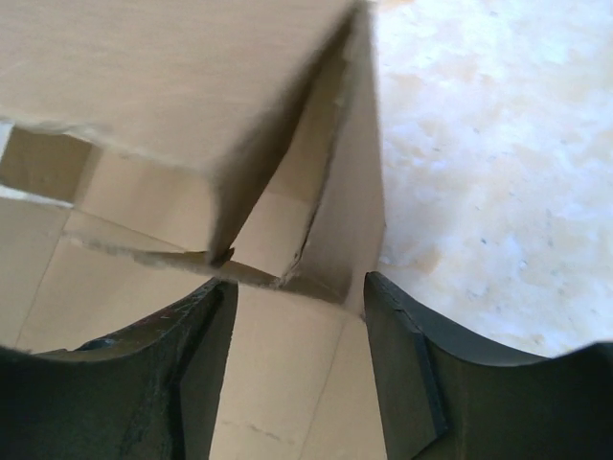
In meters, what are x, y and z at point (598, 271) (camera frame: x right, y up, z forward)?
(0.172, -0.023, 0.219)

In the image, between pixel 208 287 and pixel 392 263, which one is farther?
pixel 392 263

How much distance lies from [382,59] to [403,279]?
0.162 metres

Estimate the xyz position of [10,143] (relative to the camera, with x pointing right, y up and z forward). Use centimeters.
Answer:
(-21.5, 6.5, 26.9)

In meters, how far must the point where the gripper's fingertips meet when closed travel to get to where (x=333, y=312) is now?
0.108

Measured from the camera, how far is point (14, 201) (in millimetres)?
334

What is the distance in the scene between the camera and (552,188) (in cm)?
23.4

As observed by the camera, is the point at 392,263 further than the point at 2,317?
No

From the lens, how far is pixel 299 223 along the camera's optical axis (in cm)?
26.7

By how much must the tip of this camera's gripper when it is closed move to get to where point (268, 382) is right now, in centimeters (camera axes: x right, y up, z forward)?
(-2.2, -8.0, 10.1)

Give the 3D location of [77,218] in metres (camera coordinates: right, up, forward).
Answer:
(-0.194, 0.013, 0.315)

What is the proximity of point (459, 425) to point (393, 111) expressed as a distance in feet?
0.788

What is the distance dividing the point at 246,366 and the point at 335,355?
0.204ft

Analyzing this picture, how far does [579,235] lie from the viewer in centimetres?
22.5

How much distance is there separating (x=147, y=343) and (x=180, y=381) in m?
0.012

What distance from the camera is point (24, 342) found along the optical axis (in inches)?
11.83

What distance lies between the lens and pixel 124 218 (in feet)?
0.994

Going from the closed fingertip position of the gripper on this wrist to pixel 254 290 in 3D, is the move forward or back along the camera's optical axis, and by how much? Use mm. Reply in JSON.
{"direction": "forward", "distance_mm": 116}

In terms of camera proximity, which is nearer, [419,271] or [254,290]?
[419,271]

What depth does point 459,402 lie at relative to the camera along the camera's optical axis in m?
0.062

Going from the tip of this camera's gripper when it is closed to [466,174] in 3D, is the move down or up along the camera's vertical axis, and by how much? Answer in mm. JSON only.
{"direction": "up", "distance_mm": 59}

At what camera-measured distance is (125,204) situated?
0.305 m

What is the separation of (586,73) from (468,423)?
275 millimetres

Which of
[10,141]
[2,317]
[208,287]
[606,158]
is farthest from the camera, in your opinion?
[2,317]

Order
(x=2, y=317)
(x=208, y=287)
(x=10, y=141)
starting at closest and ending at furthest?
(x=208, y=287)
(x=10, y=141)
(x=2, y=317)

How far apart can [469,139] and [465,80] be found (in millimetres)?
45

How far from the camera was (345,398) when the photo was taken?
238 millimetres
